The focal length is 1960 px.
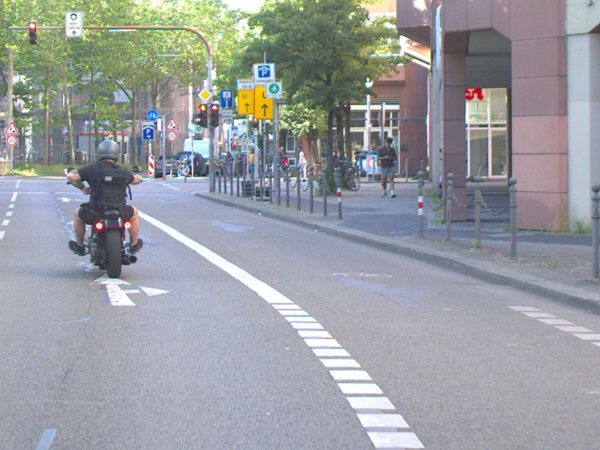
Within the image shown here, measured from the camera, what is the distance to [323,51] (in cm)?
5854

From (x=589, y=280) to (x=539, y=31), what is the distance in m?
10.5

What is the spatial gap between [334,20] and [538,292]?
35.7m

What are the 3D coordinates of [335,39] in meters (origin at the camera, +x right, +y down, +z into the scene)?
(1.05, -5.40, 57.48)

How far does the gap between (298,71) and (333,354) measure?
146 ft

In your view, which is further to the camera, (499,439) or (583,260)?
(583,260)

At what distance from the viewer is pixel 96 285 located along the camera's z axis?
71.8 feet

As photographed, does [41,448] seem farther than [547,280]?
No

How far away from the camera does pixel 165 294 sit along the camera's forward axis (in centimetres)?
2070

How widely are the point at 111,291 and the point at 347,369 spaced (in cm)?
746

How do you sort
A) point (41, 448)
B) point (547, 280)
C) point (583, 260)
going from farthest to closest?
point (583, 260) > point (547, 280) > point (41, 448)

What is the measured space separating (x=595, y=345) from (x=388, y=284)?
7277 millimetres

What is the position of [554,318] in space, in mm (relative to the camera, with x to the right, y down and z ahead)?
(2375, 873, 18470)

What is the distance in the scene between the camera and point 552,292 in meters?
21.3

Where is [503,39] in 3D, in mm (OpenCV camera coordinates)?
(3649, -3309, 35242)

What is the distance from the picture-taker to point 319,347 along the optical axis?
599 inches

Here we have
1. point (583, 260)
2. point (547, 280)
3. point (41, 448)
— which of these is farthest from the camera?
point (583, 260)

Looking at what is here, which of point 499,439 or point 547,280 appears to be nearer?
point 499,439

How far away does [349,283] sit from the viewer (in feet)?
75.8

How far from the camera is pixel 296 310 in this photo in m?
18.7

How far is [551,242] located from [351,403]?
17984mm

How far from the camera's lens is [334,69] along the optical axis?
57.7m

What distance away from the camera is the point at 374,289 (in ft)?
71.5
